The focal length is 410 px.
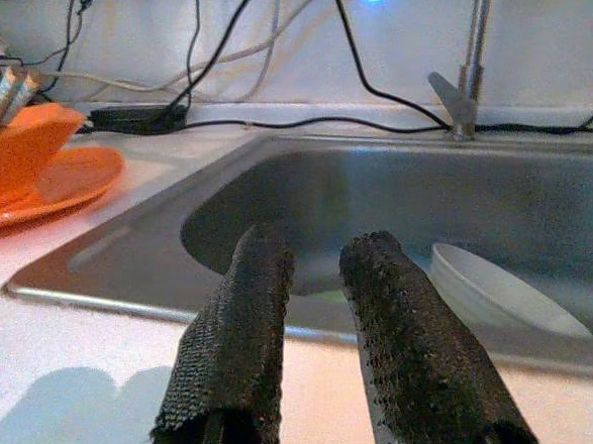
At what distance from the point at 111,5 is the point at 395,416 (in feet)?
2.355

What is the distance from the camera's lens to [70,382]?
0.136 m

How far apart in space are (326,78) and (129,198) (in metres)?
0.368

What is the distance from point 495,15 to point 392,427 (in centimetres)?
57.3

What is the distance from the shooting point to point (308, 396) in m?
0.126

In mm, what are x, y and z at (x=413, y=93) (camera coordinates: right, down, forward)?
(164, -181, 563)

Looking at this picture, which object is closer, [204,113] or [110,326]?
[110,326]

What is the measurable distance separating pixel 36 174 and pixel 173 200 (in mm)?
103

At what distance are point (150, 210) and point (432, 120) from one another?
410mm

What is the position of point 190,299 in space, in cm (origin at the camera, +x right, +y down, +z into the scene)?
(-4.7, 3.4, 17.9)

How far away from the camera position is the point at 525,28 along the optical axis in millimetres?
501

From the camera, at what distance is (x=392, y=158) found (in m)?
0.503

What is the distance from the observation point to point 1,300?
0.603 feet

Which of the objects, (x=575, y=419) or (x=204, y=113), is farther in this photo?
(x=204, y=113)

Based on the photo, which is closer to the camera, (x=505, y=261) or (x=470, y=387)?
(x=470, y=387)

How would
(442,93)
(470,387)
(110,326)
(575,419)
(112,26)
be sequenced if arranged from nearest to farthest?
1. (470,387)
2. (575,419)
3. (110,326)
4. (442,93)
5. (112,26)

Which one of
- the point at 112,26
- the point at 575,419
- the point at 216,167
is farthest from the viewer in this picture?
the point at 112,26

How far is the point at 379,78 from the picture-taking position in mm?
564

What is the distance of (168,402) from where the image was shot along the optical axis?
0.193ft

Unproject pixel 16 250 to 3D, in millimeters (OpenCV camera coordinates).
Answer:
(-164, 17, 233)

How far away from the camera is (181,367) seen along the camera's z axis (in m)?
0.062

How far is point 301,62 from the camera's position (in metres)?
0.578

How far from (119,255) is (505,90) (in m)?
0.528
